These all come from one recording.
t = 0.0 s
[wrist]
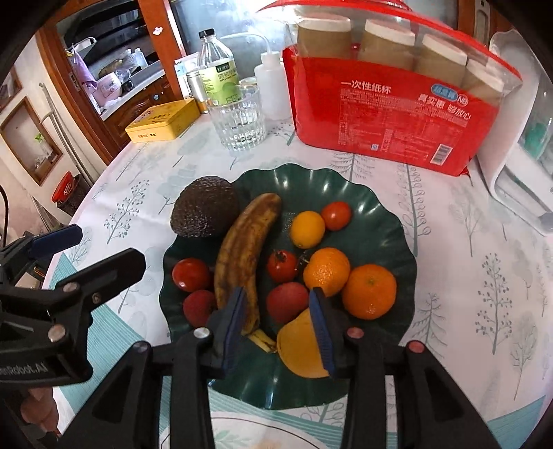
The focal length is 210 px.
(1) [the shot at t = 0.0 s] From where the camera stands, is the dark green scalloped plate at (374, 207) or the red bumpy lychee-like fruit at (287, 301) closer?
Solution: red bumpy lychee-like fruit
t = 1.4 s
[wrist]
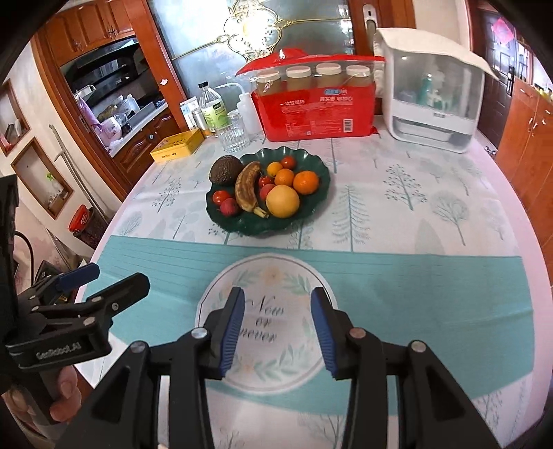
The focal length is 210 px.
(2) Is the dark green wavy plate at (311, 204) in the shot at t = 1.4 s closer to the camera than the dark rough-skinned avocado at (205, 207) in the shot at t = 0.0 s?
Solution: no
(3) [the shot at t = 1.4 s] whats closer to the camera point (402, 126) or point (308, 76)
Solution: point (308, 76)
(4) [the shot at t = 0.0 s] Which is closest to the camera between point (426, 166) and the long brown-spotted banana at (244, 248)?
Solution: long brown-spotted banana at (244, 248)
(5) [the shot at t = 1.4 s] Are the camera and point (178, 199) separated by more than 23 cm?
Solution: yes
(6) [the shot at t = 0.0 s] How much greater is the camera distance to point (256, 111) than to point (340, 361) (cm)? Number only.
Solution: 19.9
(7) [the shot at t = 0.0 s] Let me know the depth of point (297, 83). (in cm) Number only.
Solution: 19.8
